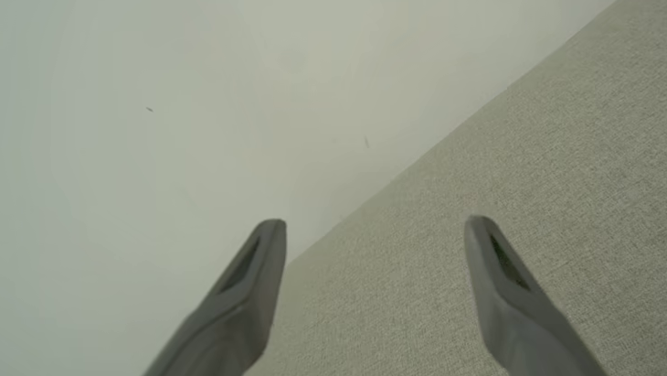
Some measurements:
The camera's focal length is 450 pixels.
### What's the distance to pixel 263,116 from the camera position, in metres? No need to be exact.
About 0.64m

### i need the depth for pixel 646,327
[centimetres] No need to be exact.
About 17cm

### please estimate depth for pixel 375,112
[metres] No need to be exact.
About 0.62m

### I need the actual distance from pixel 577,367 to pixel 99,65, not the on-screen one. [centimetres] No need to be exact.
About 69cm

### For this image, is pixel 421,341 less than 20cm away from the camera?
No

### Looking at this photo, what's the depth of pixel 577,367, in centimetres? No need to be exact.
About 7cm

